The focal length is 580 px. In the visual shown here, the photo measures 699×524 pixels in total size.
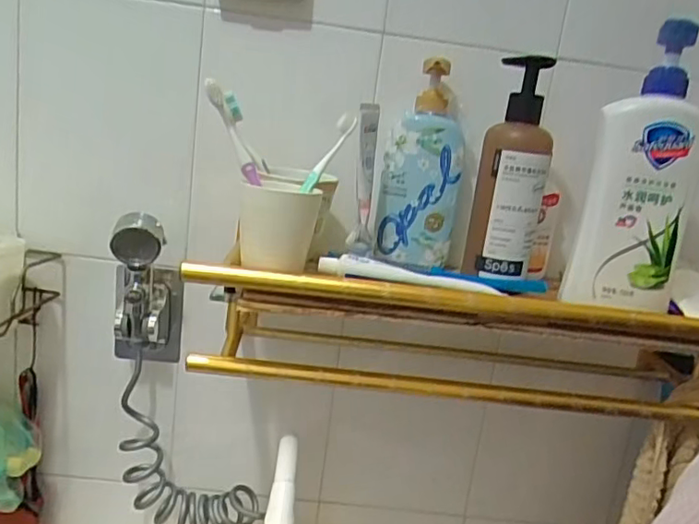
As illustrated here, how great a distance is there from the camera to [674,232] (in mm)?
535

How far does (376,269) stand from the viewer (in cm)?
55.2

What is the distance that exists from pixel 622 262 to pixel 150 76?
70.2cm

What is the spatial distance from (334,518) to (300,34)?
627mm

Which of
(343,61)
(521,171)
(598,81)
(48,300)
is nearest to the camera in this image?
(521,171)

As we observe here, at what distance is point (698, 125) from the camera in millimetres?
518

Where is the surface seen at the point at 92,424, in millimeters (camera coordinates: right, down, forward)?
(-335, 212, 753)

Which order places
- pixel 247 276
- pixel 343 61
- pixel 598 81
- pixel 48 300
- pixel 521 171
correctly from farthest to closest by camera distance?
pixel 343 61, pixel 48 300, pixel 598 81, pixel 521 171, pixel 247 276

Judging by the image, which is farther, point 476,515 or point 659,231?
point 476,515

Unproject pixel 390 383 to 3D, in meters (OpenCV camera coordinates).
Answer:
(0.042, 0.123, 0.587)

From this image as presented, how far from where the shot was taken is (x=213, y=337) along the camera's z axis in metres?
0.793

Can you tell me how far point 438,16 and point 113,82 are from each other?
1.610 feet

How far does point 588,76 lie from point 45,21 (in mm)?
681

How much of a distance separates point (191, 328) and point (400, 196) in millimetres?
347

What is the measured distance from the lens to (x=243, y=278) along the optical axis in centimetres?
50.3

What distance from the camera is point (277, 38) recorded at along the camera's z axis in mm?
680

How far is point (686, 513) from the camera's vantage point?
12.13 inches

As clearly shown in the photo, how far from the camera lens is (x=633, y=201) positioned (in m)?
0.531

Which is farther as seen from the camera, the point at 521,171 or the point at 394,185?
the point at 394,185

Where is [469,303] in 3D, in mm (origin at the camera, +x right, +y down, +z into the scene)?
(108, 38, 517)

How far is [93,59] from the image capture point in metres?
0.821

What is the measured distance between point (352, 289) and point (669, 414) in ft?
1.201
